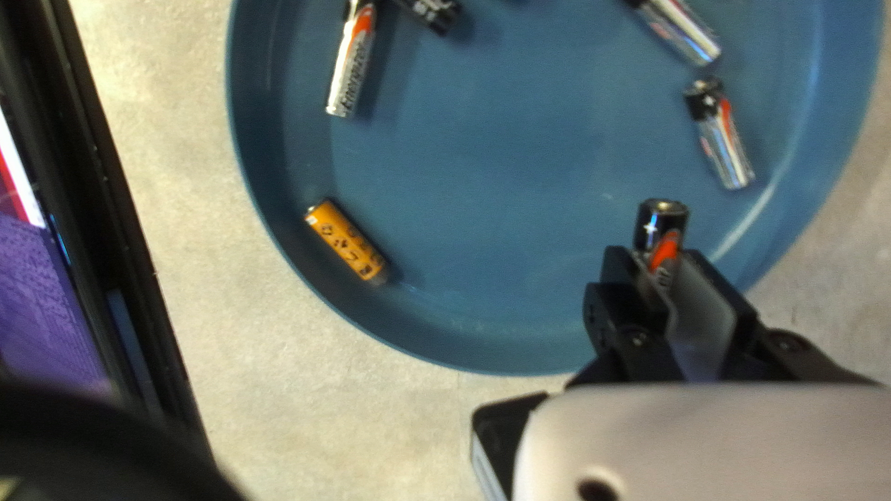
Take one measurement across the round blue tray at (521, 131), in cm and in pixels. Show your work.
Physical span ≈ 24.6 cm
Edge pixels: (248, 187), (831, 187)
Apparent span = 831 - 248 = 583 px
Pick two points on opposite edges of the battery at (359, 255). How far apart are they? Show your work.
Physical span ≈ 4.9 cm
Edge pixels: (314, 206), (384, 282)
Apparent span = √((384 - 314)² + (282 - 206)²) = 103 px
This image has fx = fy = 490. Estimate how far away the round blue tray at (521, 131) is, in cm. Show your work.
Distance from the camera = focal length · physical span / apparent span = 490 · 24.6 / 583 = 20.7 cm
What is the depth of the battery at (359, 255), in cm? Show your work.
Distance from the camera = focal length · physical span / apparent span = 490 · 4.9 / 103 = 23.3 cm
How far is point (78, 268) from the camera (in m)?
0.238
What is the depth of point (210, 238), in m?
0.243
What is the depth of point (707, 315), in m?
0.126
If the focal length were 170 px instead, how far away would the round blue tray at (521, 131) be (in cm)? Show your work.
Distance from the camera = focal length · physical span / apparent span = 170 · 24.6 / 583 = 7.2 cm
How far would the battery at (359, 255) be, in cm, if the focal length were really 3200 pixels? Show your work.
Distance from the camera = focal length · physical span / apparent span = 3200 · 4.9 / 103 = 152.2 cm
